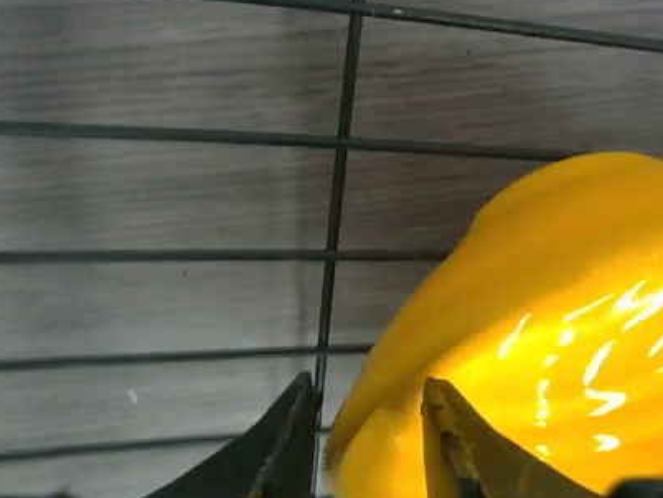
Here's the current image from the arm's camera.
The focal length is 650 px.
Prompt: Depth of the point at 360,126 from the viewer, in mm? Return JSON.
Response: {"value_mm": 160}

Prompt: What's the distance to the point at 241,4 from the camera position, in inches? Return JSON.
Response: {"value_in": 5.7}

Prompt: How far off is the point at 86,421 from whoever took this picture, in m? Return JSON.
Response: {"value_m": 0.183}

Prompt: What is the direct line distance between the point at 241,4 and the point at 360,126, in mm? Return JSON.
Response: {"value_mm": 38}

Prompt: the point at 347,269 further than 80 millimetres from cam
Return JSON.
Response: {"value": true}

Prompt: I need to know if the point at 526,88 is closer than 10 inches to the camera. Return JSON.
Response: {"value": true}

